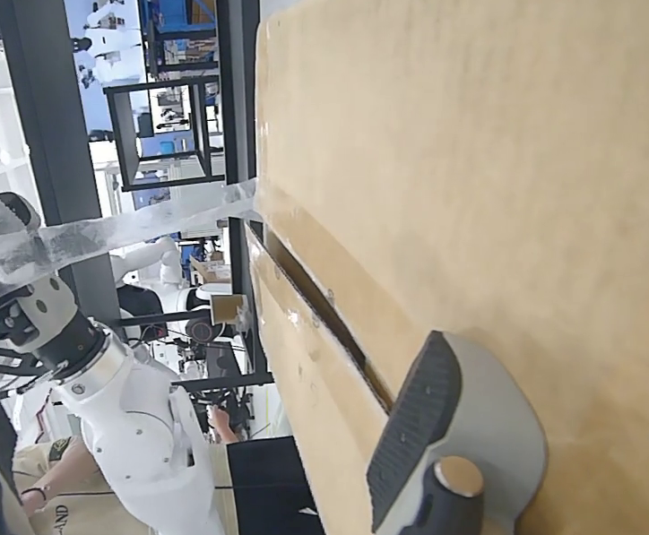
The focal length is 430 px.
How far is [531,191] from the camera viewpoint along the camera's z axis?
0.291ft

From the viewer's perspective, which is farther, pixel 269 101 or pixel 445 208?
pixel 269 101

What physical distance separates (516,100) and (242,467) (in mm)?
787

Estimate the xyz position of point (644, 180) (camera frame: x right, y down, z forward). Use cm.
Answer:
(4.4, -1.2, 6.9)

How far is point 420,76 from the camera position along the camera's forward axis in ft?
0.379

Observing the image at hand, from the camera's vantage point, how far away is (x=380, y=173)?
0.454ft

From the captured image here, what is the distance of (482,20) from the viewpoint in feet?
0.312

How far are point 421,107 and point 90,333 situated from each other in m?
0.315

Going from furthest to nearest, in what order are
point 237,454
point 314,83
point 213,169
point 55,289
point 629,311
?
point 213,169
point 237,454
point 55,289
point 314,83
point 629,311

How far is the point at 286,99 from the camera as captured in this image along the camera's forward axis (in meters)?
0.213

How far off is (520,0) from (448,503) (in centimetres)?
8.8

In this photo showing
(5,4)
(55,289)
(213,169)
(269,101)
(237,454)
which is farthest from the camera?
(213,169)

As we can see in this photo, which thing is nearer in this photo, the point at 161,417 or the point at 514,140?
the point at 514,140

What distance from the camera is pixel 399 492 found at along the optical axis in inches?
3.27

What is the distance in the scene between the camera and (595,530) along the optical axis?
77 mm

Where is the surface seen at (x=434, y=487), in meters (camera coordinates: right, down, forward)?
(0.019, 0.039, 0.076)

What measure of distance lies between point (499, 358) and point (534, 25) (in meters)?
0.062

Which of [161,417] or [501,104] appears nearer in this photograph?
[501,104]

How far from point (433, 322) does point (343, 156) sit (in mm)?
71

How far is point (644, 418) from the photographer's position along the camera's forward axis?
0.232 feet

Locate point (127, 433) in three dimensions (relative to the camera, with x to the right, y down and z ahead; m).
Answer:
(-0.170, 0.148, 0.340)

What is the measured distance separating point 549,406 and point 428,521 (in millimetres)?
32

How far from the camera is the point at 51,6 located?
71.7 cm
